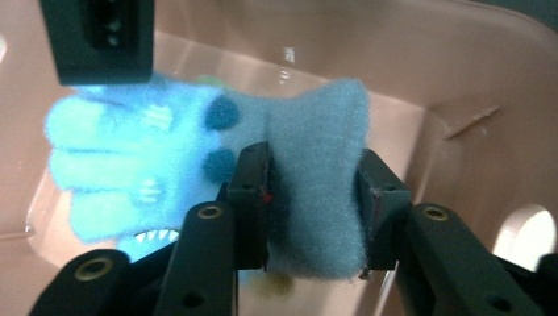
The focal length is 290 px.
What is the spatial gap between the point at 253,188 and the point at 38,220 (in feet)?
0.669

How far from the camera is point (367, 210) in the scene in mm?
79

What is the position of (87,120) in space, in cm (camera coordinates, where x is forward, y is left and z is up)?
(9.4, 6.3, 1.3)

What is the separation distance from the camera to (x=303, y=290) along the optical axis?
15.3 centimetres

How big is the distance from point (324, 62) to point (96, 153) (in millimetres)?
115

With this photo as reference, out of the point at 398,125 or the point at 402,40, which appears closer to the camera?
the point at 402,40

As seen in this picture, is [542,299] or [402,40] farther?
[402,40]

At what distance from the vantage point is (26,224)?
196mm

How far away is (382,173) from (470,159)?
8.4cm

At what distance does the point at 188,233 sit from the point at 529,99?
11.6 cm

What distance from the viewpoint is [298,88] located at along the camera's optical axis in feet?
0.564

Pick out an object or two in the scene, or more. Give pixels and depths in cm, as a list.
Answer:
- blue glove (163, 163): 9.4 cm

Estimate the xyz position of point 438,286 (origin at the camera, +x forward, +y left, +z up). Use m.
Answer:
(0.054, -0.030, -0.024)

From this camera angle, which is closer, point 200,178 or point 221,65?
point 200,178

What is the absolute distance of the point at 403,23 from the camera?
10.3 cm

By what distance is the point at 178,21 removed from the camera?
6.89 inches

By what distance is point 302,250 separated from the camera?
0.084 m

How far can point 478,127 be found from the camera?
5.04 inches
